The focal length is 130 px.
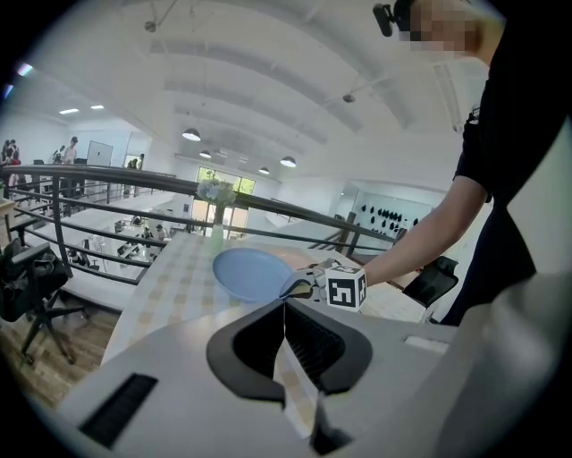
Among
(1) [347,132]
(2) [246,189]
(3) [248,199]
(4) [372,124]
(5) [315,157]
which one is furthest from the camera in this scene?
(2) [246,189]

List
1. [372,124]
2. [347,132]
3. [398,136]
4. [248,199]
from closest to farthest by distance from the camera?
[248,199] < [398,136] < [372,124] < [347,132]

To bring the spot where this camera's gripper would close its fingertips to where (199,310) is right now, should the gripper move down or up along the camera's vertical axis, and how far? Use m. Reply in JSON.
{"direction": "down", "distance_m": 0.140}

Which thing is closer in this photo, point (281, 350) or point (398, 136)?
point (281, 350)

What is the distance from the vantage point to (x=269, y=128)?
3.641 m

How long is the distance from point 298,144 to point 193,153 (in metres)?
4.764

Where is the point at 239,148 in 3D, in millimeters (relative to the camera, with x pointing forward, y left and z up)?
(4921, 1891, 3341)

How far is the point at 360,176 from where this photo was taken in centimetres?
328.6

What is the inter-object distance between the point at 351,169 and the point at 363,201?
59.14 inches

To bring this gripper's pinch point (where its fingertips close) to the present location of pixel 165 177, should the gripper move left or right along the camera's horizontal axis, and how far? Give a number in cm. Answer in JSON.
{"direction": "left", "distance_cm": 67.3}

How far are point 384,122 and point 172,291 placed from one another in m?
4.307

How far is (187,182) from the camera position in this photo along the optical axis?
2.042 ft

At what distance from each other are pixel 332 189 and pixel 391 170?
6.116 feet

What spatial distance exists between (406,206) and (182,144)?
863.3 centimetres

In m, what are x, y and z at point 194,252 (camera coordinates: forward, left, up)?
(0.493, 0.378, -0.094)

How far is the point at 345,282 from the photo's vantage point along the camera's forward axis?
224 millimetres

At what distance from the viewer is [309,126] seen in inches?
131.17

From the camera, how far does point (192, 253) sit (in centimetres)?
48.3

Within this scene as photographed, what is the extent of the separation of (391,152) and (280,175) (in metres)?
4.399

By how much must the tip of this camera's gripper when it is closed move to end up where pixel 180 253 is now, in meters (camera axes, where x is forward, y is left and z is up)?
(0.339, 0.424, -0.040)

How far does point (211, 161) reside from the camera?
519.6 cm

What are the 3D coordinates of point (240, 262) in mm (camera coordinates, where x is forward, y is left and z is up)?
(435, 151, -110)

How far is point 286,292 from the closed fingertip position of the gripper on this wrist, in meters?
0.230

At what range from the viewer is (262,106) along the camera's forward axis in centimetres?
279.7

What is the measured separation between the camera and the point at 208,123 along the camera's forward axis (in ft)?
11.273

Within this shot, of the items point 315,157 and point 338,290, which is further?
point 315,157

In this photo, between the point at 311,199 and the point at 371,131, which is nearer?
the point at 371,131
